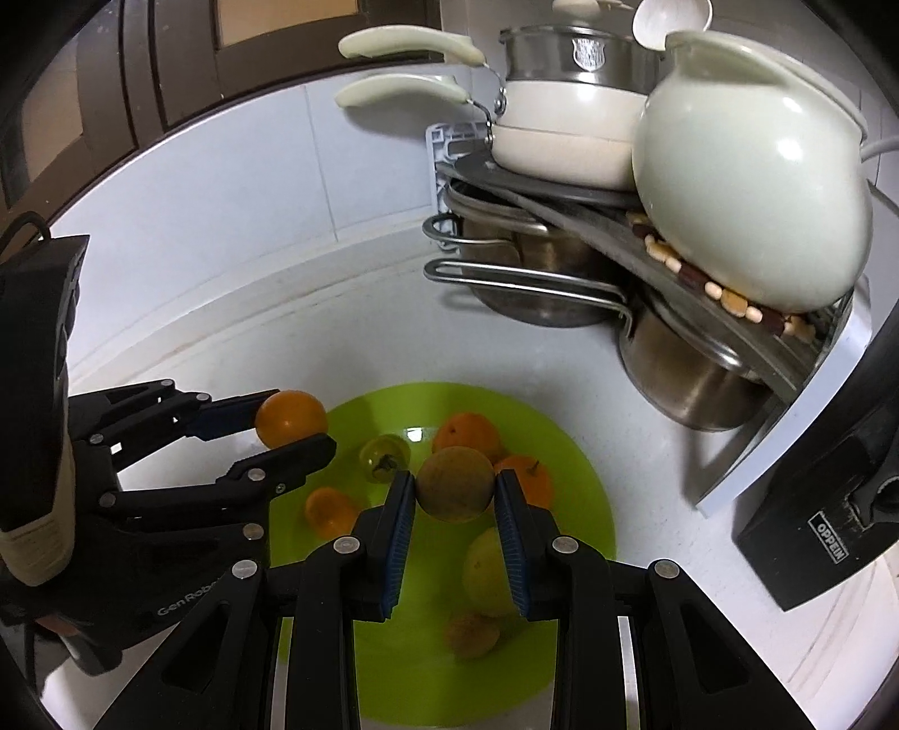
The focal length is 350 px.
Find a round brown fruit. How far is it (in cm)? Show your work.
Position in the image: (454, 485)
Edge pixels: (416, 484), (493, 484)
Size in the image = 493 − 416 = 77 px
Actual size ≈ 2.6 cm
Depth = focal length × actual size / size in the image = 350 × 2.6 / 77 = 11.8 cm
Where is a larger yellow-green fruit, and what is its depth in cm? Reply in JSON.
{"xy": [485, 581], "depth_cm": 13.7}
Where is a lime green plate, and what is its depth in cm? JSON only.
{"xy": [410, 678], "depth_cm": 12.9}
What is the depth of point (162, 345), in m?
0.318
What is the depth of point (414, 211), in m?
0.387
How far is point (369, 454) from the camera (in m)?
0.202
